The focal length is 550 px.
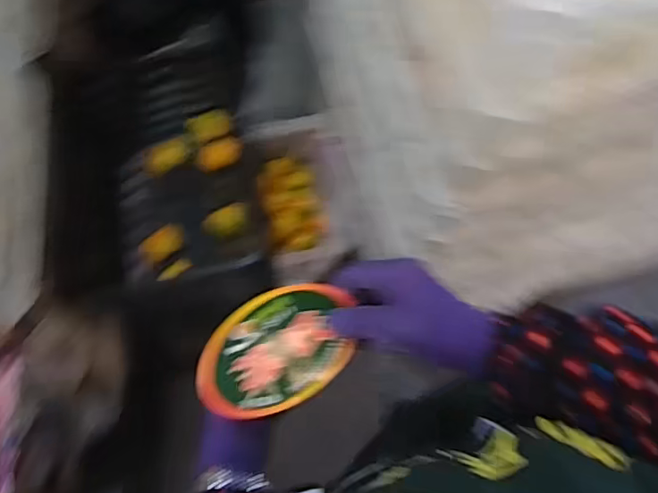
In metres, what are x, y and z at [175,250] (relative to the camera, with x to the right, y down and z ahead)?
(-0.333, 0.009, 1.193)

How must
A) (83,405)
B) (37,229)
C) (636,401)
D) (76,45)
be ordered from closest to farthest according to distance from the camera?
(636,401), (37,229), (83,405), (76,45)

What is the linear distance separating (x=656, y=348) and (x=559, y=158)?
272 millimetres

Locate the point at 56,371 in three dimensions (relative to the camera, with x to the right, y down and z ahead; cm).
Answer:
(-49.0, 22.4, 99.0)

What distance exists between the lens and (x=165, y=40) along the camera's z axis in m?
1.633

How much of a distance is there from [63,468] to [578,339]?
97.0 centimetres

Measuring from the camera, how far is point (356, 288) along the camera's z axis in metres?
0.457

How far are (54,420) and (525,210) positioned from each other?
0.883 meters

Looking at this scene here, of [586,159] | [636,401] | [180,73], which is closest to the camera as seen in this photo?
[636,401]

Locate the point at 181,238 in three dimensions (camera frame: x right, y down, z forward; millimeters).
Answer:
(-319, -16, 1184)

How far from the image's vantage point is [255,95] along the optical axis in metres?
1.798

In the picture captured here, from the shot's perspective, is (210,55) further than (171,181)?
Yes

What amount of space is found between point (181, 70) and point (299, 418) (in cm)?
110.2

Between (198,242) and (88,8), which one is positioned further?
(88,8)

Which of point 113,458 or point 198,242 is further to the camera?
point 113,458

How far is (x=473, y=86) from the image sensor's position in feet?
1.573

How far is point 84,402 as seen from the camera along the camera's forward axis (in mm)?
1046

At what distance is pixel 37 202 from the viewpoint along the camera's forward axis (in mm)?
779

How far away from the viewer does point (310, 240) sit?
1308mm

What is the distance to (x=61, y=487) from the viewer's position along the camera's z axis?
39.30 inches

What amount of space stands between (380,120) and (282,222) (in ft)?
2.099

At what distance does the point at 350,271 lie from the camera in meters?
0.457

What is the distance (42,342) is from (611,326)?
90.6 cm
